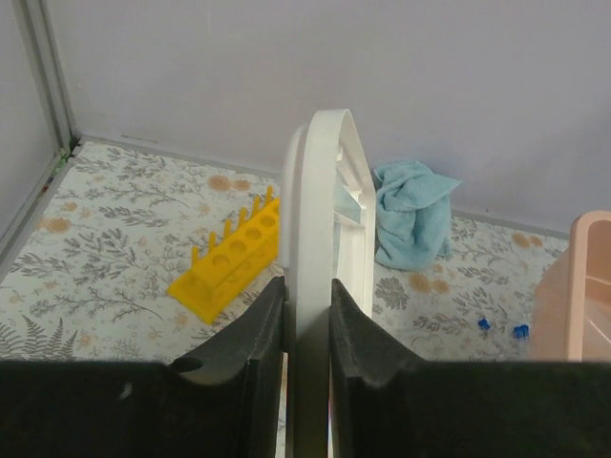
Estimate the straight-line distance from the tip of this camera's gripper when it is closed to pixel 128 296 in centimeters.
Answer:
47.9

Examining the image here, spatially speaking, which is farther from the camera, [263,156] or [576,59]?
[263,156]

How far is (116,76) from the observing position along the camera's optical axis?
0.646 metres

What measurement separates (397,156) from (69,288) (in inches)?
22.21

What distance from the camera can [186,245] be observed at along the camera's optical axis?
2.069 feet

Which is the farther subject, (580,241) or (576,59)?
(576,59)

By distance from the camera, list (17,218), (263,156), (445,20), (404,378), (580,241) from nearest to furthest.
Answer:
1. (404,378)
2. (580,241)
3. (445,20)
4. (17,218)
5. (263,156)

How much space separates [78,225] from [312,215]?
59.5 cm

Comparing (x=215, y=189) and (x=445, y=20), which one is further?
(x=215, y=189)

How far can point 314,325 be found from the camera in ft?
0.379

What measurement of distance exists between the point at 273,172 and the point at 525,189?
497 mm

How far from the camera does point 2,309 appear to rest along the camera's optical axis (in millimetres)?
508

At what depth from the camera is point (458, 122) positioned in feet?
2.266

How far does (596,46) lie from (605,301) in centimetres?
37.5

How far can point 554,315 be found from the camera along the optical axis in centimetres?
39.0

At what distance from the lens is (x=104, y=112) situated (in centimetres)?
69.6

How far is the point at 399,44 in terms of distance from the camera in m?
0.593

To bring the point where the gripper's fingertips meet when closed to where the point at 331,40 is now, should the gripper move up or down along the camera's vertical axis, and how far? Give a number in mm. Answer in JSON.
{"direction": "up", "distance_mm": 292}

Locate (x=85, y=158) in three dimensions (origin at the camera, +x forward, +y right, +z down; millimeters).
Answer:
(693, -369, -118)

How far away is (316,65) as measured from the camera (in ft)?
2.040

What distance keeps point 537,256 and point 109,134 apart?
2.790 ft

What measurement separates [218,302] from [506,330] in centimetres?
47.4

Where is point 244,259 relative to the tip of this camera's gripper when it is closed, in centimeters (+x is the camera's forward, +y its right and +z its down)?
(38.4, -7.9, 1.9)

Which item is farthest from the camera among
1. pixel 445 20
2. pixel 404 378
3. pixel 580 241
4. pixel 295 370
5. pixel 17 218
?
pixel 17 218

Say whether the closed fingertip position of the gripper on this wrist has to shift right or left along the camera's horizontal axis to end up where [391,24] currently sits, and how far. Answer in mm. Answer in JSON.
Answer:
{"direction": "right", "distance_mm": 120}

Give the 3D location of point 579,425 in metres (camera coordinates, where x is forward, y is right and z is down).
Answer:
(0.030, 0.021, 0.015)

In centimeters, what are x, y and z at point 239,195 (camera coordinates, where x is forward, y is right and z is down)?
(72.4, -11.6, -5.9)
